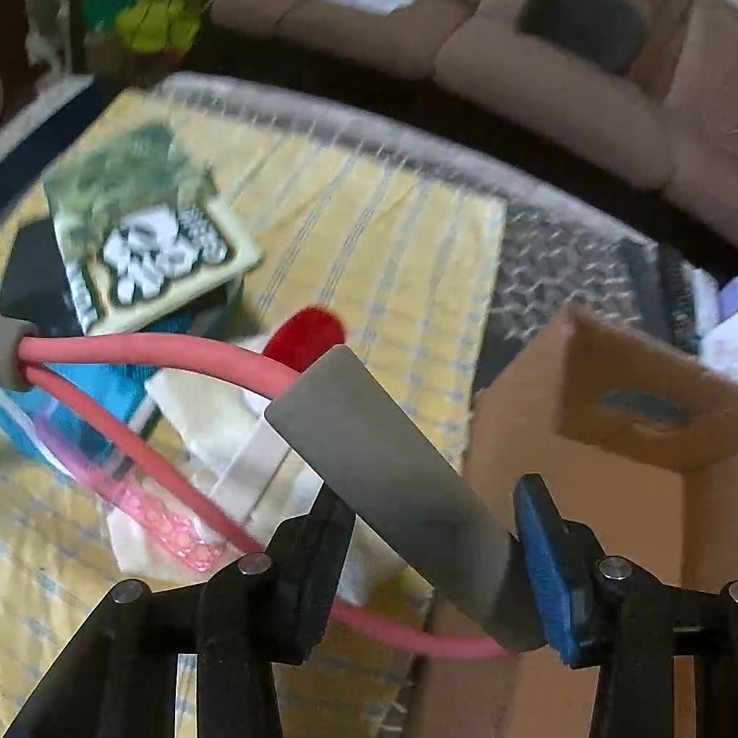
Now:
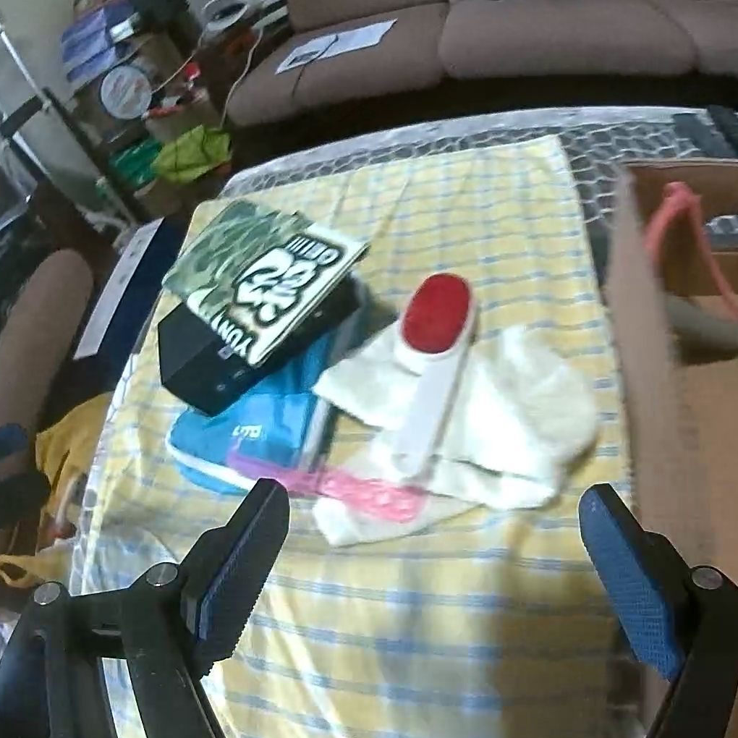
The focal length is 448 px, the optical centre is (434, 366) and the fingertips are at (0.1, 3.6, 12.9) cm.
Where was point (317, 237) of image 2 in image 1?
[213, 219]
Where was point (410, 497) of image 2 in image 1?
[211, 550]
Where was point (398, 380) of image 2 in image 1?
[234, 413]
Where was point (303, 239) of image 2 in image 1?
[199, 213]
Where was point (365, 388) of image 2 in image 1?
[198, 406]
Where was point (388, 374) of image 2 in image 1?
[226, 402]
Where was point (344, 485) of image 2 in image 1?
[147, 509]
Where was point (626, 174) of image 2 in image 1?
[569, 320]
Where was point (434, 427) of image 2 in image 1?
[256, 488]
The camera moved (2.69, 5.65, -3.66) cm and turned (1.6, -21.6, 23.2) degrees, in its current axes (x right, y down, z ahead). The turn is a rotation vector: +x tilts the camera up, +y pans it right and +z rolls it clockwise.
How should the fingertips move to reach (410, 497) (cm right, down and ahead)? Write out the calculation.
In image 1: (211, 550)
Lens distortion: too large to triangulate
Depth by eye ≈ 28.3 cm
Right of the camera ≈ -1.6 cm
Down from the camera ≈ 8.6 cm
From the fingertips = (right, down, depth) - fingertips = (-1.6, 8.6, 28.3) - (0.1, 3.6, 12.9) = (-1.7, 5.0, 15.4) cm
Would closing now pinch that exact spot? no
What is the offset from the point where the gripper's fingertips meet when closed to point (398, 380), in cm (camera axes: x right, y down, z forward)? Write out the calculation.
In image 1: (234, 413)
Lens distortion: too large to triangulate
Depth by eye ≈ 33.5 cm
Right of the camera = (x - centre x) * depth / focal length = (398 - 434) * 33.5 / 448 = -2.7 cm
Down from the camera = (y - centre y) * depth / focal length = (380 - 366) * 33.5 / 448 = 1.0 cm
From the fingertips = (right, down, depth) - fingertips = (-2.7, 1.0, 33.5) - (0.1, 3.6, 12.9) = (-2.8, -2.6, 20.6) cm
Would closing now pinch that exact spot? no
